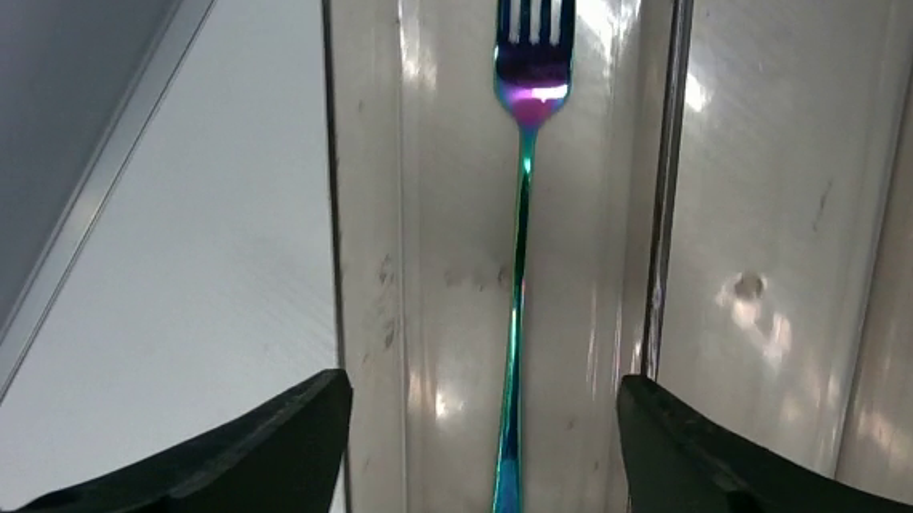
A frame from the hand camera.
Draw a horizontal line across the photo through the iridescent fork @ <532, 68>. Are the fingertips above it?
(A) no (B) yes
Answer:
(A) no
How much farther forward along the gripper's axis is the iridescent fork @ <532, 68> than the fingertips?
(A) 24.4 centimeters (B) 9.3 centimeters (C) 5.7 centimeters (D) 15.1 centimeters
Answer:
(B) 9.3 centimeters
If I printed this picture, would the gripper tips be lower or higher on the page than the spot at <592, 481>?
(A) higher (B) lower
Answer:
(A) higher
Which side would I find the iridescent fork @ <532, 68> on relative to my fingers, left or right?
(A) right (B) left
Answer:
(A) right
